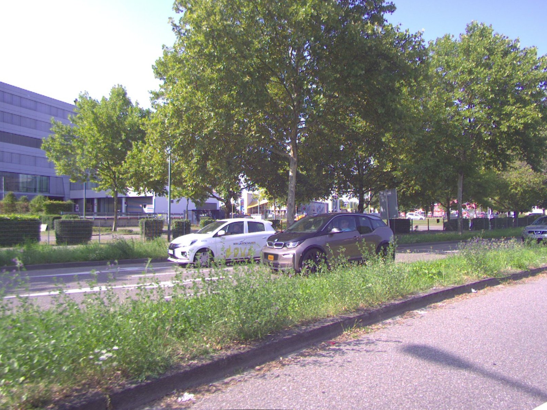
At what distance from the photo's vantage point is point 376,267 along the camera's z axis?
20.7 ft

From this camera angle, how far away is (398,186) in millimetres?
27940

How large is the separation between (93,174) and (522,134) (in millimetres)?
33431

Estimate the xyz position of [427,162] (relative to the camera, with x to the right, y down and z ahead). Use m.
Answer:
(9.72, -2.57, 21.90)

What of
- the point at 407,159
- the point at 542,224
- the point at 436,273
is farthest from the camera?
the point at 407,159

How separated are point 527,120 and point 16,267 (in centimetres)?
2571

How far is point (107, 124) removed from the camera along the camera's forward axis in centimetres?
2999

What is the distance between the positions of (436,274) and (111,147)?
28330 millimetres

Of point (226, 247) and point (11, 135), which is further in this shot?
point (11, 135)

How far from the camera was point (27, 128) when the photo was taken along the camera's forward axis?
215 ft

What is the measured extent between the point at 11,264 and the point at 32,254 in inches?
30.4

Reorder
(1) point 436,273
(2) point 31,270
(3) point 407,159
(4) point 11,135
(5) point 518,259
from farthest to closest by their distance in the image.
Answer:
(4) point 11,135
(3) point 407,159
(2) point 31,270
(5) point 518,259
(1) point 436,273

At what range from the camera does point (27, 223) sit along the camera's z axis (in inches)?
683

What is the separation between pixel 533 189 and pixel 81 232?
53806 mm

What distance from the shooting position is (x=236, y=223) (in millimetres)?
11185

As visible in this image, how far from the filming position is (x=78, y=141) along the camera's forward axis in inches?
1135

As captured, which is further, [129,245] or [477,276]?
[129,245]

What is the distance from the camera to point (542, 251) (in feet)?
34.2

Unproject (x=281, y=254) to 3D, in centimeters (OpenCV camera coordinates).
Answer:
(20, 125, 881)

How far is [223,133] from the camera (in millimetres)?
19114

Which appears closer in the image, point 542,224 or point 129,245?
point 129,245

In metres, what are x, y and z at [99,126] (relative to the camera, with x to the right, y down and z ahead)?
(-15.58, -6.80, 29.45)

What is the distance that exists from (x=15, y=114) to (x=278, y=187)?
2586 inches
